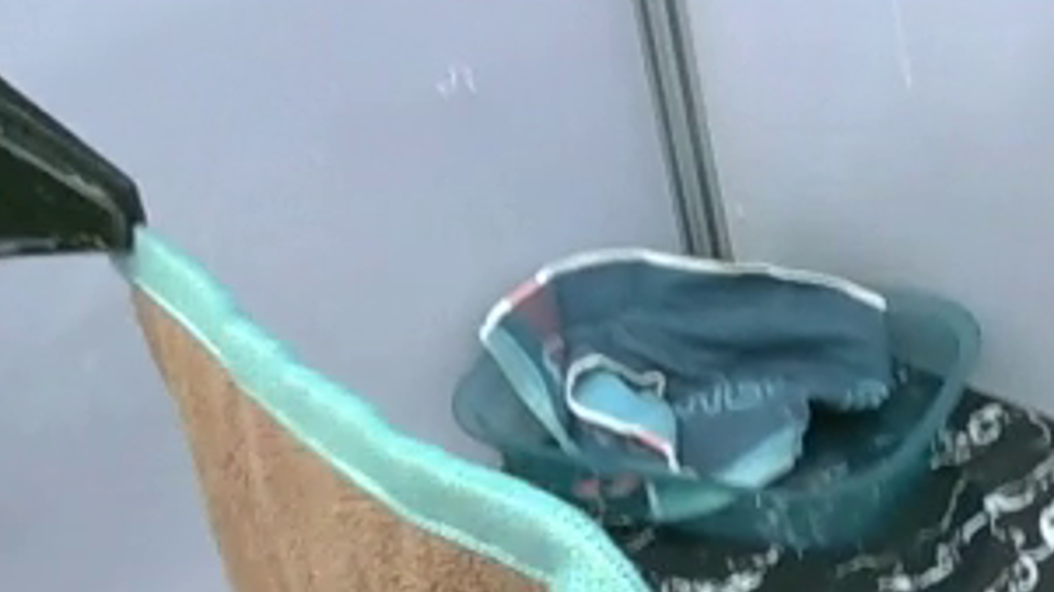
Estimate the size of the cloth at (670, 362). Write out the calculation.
True span ≈ 30.1 cm
Edges: (481, 331), (885, 398)
Apparent span = √((885 − 481)² + (398 − 331)²) = 410 px
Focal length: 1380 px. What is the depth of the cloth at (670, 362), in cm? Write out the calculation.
Depth = focal length × true span / apparent span = 1380 × 30.1 / 410 = 101.3 cm
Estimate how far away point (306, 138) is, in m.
0.909
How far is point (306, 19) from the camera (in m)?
0.881
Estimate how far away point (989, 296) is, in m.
0.974
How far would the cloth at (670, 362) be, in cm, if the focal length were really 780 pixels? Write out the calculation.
Depth = focal length × true span / apparent span = 780 × 30.1 / 410 = 57.3 cm
